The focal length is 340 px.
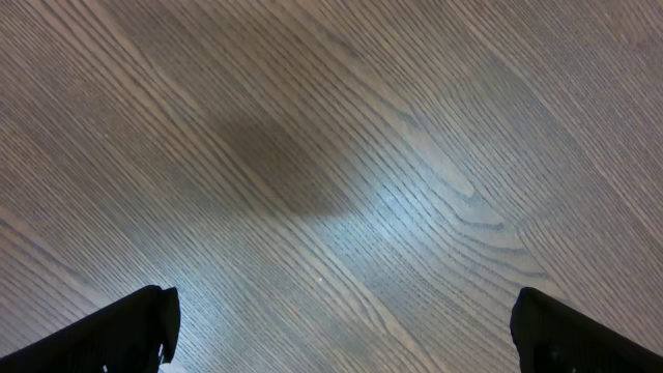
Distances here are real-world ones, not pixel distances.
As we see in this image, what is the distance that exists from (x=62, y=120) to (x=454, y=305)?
1.148ft

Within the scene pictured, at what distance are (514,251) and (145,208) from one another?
30.9cm

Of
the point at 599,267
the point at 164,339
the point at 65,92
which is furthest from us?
the point at 599,267

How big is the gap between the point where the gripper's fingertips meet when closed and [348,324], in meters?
0.210

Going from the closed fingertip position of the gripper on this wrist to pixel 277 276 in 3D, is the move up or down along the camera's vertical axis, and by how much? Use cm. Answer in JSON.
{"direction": "down", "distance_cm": 4.0}

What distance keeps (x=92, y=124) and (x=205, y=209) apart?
107 millimetres

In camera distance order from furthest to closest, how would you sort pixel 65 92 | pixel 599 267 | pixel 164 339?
pixel 599 267, pixel 65 92, pixel 164 339

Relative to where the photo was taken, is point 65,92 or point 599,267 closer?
point 65,92

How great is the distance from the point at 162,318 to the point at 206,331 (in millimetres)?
211

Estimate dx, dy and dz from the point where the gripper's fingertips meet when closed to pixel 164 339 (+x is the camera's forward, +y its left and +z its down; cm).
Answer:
(0.1, 4.8, 1.0)

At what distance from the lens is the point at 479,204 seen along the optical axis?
0.283 metres

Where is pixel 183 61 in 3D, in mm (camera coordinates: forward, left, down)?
(256, 115, -97)

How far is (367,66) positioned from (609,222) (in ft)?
0.822

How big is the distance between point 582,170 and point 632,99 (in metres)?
0.071

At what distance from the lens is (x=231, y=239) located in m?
0.273

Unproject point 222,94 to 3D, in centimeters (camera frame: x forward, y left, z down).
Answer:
(26.0, 8.6, -7.2)

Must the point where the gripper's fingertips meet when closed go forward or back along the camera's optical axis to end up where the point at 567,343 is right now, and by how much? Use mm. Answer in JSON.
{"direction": "back", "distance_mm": 27}

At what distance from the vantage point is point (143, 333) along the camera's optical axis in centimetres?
8.7

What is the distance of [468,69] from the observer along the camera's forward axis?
27.0 centimetres

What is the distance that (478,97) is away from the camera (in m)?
0.273

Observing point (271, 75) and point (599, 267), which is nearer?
point (271, 75)

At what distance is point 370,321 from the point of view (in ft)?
0.945

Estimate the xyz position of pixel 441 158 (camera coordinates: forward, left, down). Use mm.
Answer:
(277, -89, -24)

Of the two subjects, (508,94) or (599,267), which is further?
(599,267)

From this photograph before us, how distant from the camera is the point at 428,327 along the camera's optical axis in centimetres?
29.2

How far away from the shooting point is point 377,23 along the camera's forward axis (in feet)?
0.860

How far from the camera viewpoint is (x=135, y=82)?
0.255 meters
